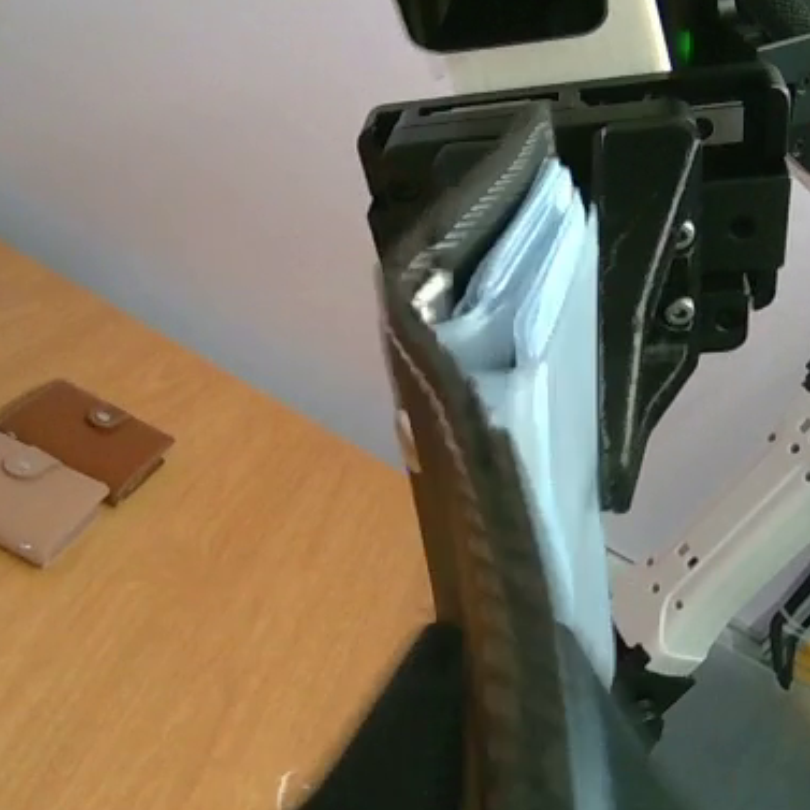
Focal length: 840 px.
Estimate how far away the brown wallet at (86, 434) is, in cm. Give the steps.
Real size: about 10.9 cm
Opposite edges: (26, 395), (149, 474)
Size in the image = sqrt((149 - 26)^2 + (474 - 395)^2) = 146 px
Distance from the camera = focal length * real size / size in the image = 840 * 10.9 / 146 = 62.7 cm
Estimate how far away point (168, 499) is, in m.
0.638
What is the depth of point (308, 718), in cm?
54.1
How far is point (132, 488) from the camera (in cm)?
61.9
